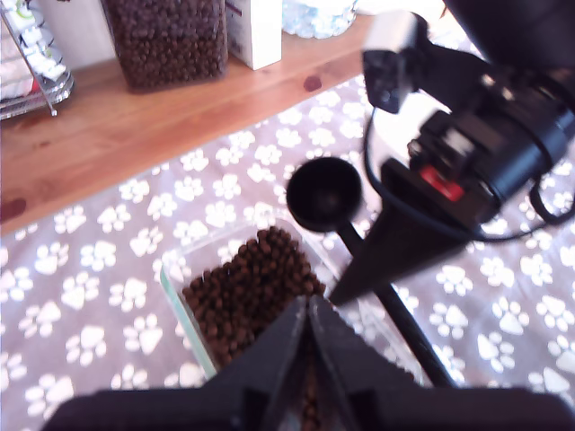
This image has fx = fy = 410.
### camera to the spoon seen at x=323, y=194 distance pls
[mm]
243 mm

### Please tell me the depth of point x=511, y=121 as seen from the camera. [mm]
202 mm

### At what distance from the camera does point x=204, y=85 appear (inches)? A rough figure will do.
22 in

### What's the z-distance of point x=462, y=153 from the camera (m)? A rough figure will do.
0.19 m

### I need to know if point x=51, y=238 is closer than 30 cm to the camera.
no

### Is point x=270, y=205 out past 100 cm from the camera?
no

